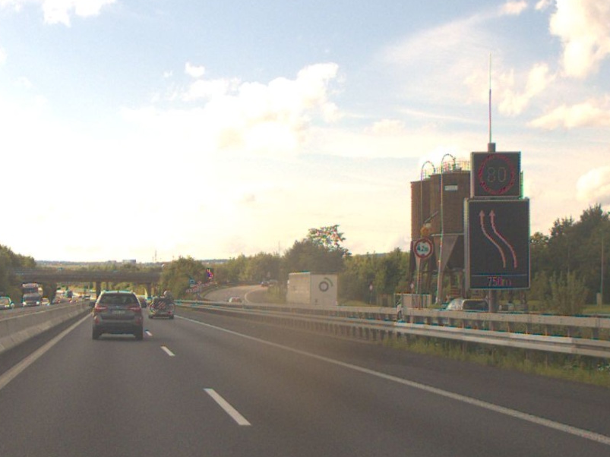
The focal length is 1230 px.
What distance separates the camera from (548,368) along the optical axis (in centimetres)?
2650

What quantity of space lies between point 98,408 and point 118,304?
2581 cm

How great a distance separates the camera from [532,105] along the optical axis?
3591 centimetres

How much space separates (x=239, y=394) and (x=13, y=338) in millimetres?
19034

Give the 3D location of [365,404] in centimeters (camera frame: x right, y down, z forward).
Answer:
(86, 244, 1791)

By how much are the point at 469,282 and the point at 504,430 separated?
69.3ft

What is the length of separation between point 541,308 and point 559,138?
16.7 ft

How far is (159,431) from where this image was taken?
14013 millimetres

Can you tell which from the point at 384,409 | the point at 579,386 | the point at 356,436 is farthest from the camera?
the point at 579,386

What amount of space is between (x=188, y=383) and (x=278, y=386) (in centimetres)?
159

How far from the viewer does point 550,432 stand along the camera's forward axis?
1463cm

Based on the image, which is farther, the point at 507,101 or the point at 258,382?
the point at 507,101

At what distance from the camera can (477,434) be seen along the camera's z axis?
1411 centimetres

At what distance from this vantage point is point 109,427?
46.7 feet

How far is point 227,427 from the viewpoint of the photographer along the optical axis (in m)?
14.6

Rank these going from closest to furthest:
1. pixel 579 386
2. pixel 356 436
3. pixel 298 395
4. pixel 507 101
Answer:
pixel 356 436
pixel 298 395
pixel 579 386
pixel 507 101

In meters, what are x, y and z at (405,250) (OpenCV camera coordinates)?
(3.74, 0.84, 47.22)

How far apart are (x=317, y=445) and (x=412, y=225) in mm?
34840

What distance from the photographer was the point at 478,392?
20.3 m

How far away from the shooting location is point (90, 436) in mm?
13183

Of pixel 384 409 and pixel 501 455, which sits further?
pixel 384 409

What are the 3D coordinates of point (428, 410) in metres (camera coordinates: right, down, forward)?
(1.69, 2.40, 17.15)

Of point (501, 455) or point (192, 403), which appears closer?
point (501, 455)
